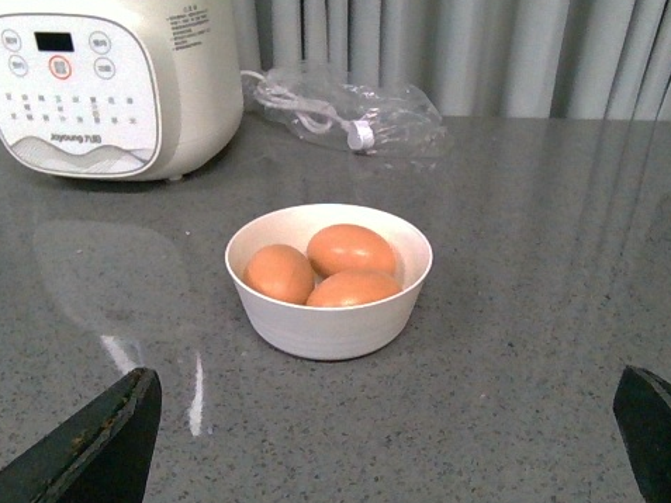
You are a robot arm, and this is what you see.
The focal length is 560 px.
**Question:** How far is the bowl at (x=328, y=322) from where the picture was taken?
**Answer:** Somewhere near 28.3 cm.

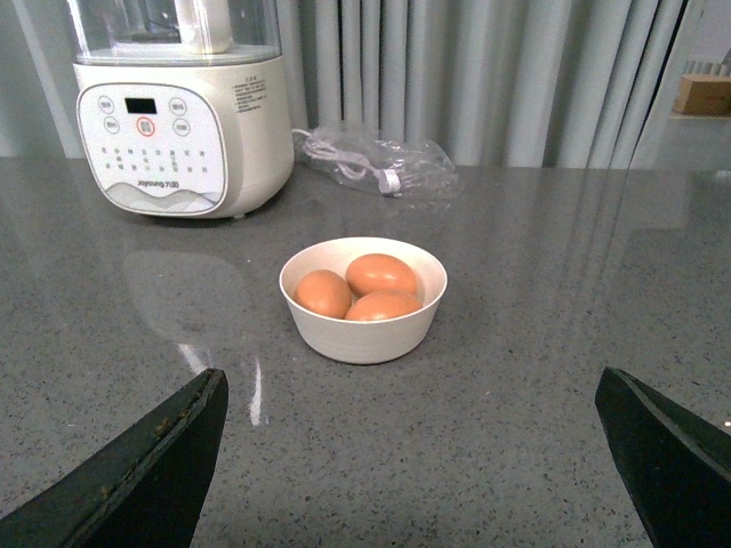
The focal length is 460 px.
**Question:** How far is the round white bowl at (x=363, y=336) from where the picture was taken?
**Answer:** Somewhere near 28.5 cm.

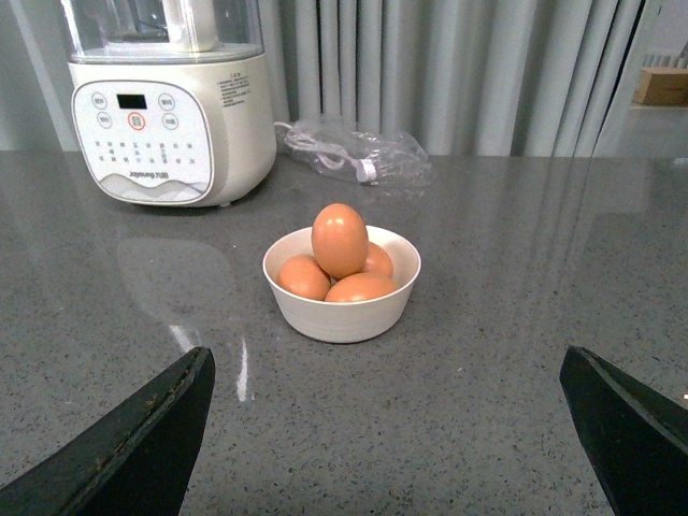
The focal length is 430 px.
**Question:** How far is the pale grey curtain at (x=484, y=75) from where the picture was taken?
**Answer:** Somewhere near 67.8 cm.

